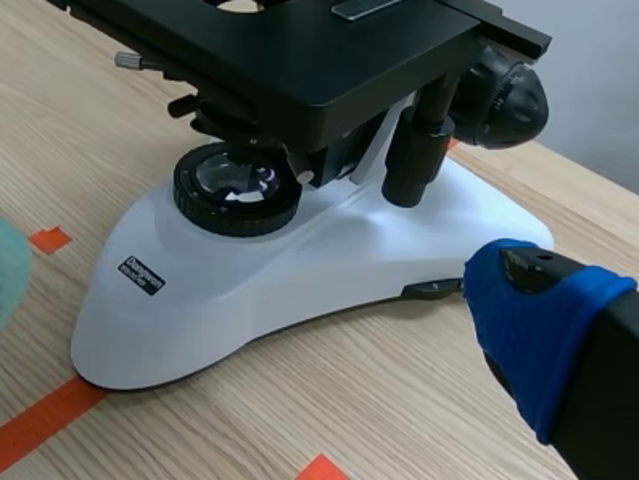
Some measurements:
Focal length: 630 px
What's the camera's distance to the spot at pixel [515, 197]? Approx. 20.1 in
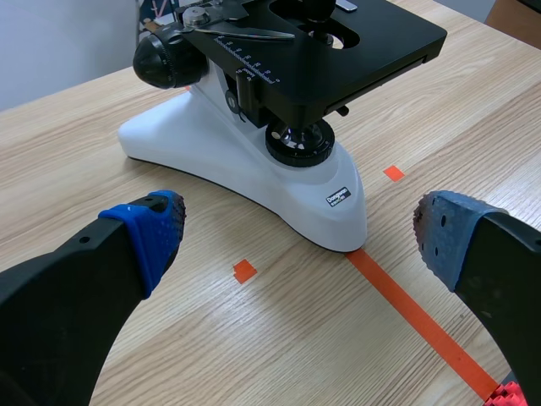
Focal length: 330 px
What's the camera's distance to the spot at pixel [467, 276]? Approx. 3.8 in
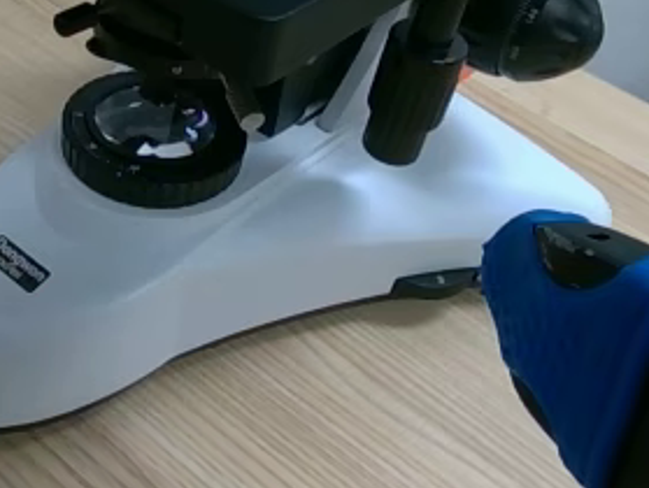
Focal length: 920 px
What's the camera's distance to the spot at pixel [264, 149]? Approx. 13.4 in
